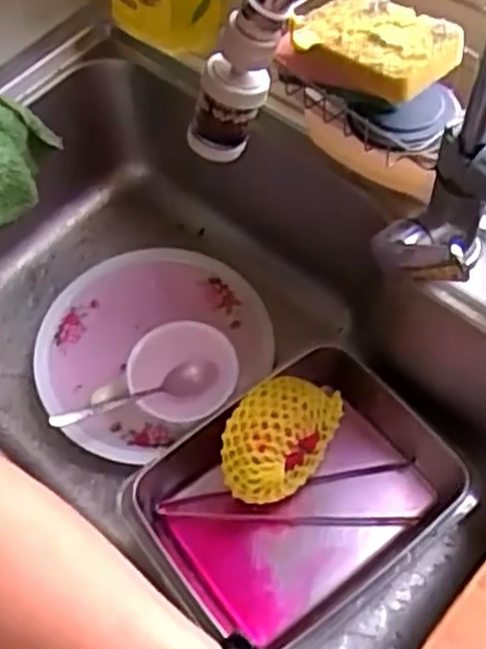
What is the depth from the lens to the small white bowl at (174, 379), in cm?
77.1
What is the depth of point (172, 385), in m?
0.736
